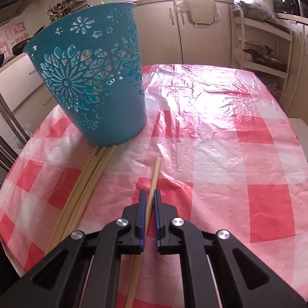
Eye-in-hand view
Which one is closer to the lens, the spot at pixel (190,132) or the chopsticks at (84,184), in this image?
the chopsticks at (84,184)
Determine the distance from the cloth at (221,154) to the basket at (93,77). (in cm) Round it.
around 15 cm
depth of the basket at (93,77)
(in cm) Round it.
around 11 cm
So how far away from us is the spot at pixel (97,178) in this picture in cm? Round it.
around 15 cm
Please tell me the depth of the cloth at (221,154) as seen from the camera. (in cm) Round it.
around 15 cm
